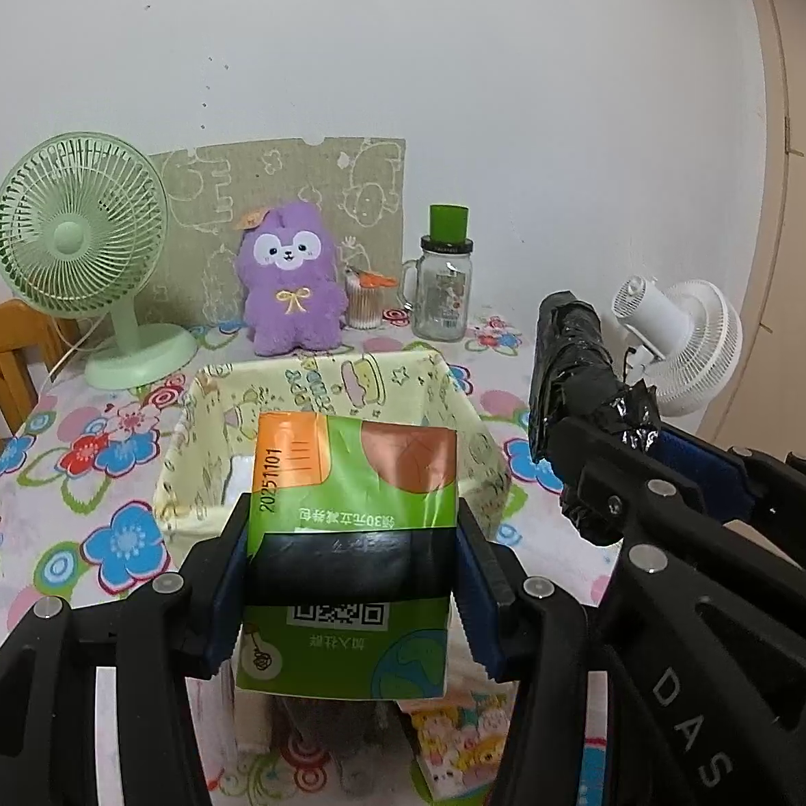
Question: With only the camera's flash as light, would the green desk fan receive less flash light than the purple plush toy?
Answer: no

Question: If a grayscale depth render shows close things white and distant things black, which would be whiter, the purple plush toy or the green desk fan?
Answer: the green desk fan

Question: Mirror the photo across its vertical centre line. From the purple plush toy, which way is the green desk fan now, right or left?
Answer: right

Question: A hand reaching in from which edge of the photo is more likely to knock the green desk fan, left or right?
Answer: left

